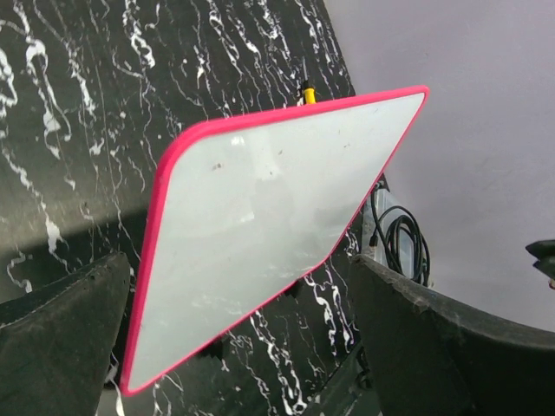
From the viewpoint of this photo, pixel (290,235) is 374 millimetres away.
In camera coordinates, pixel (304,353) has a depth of 551 millimetres.
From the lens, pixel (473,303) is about 895 millimetres away.
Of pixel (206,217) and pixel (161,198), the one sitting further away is pixel (206,217).
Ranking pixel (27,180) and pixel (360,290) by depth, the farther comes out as pixel (27,180).
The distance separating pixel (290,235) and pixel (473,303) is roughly 706 millimetres.
